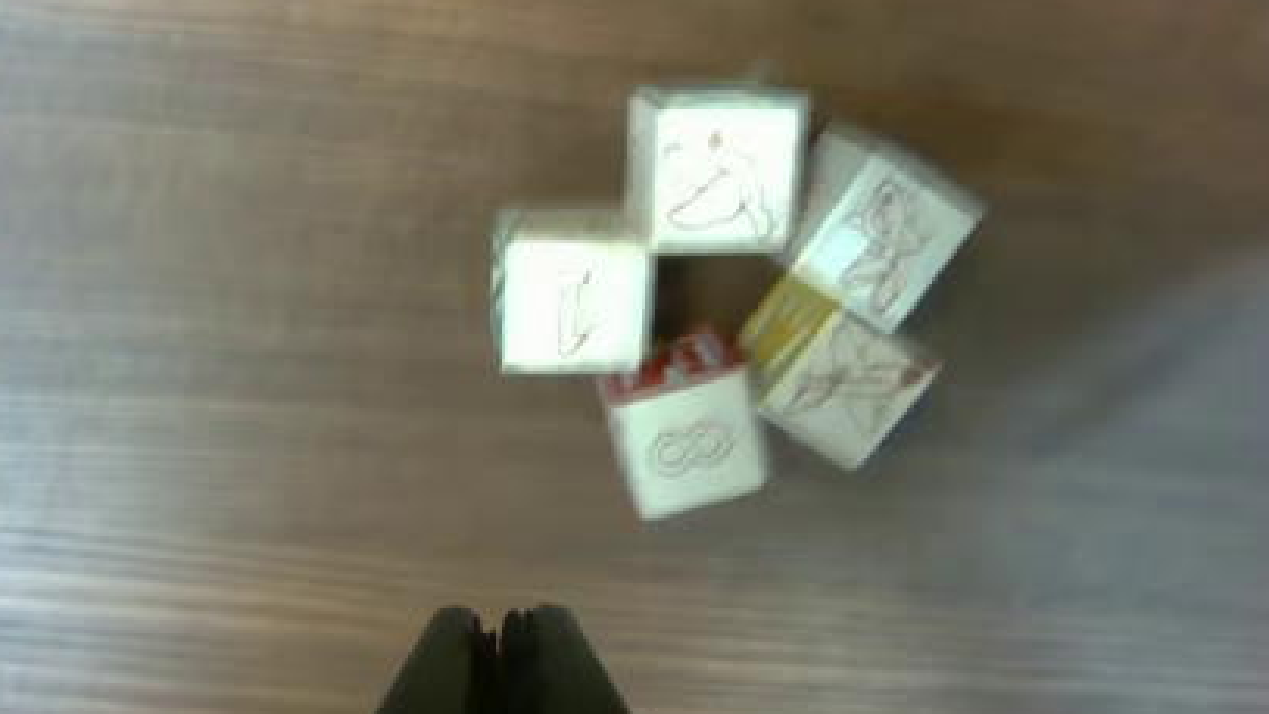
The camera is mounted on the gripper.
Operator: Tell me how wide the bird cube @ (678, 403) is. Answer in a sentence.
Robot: To grasp the bird cube @ (678, 403), the gripper must open about 31 mm.
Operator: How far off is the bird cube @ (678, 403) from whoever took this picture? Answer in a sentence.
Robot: The distance from the camera to the bird cube @ (678, 403) is 218 mm.
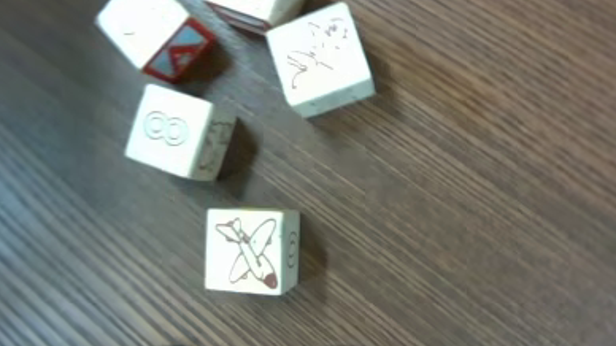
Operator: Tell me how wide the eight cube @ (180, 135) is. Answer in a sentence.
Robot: To grasp the eight cube @ (180, 135), the gripper must open about 38 mm.
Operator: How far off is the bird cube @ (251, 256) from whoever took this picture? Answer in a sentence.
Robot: The distance from the camera to the bird cube @ (251, 256) is 185 mm.
